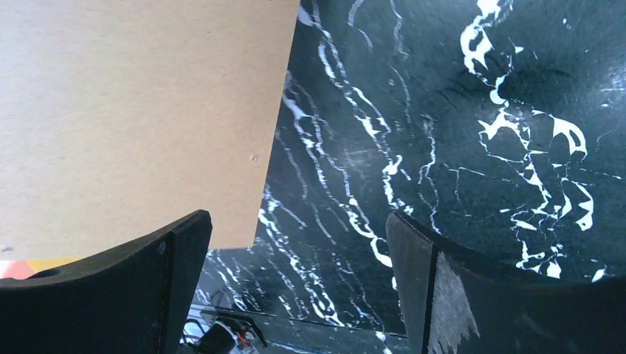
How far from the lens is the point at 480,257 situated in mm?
91

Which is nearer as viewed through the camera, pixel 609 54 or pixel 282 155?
pixel 609 54

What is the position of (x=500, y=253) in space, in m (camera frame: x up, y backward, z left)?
(-0.056, -0.245, -0.144)

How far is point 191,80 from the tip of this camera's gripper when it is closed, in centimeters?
11.5

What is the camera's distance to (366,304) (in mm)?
371

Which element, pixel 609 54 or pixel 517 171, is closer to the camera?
pixel 609 54

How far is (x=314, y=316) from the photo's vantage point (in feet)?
1.47

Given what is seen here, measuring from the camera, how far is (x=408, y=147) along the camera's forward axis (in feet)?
0.80

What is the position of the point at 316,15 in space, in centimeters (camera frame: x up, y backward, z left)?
(12.1, -23.4, -0.2)

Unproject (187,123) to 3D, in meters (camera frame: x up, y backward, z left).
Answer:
(0.037, -0.209, 0.083)

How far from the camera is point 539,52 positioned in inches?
6.83

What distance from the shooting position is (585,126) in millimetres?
178

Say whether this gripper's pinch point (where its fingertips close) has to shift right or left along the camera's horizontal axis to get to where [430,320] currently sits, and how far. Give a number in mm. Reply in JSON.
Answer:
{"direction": "right", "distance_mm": 44}

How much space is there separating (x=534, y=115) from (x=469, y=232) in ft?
0.33

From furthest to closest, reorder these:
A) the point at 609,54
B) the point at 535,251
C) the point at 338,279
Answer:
1. the point at 338,279
2. the point at 535,251
3. the point at 609,54

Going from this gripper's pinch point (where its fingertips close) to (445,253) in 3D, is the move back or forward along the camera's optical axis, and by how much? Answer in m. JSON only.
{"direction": "back", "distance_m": 0.058}

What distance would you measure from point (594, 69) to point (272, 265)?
1.270ft

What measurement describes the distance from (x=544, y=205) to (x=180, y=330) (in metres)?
0.23

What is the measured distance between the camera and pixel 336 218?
12.84 inches

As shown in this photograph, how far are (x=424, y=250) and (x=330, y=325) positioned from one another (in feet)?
1.25

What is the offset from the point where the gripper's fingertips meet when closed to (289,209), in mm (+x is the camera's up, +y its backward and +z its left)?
(-15, -211, 19)

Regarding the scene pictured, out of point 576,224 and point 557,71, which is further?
point 576,224

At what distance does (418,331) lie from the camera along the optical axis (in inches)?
4.26

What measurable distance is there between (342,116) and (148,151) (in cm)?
14.7

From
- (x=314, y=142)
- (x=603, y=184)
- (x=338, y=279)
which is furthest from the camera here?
(x=338, y=279)

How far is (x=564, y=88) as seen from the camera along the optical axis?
0.17 meters

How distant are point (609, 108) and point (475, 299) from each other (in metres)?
0.17
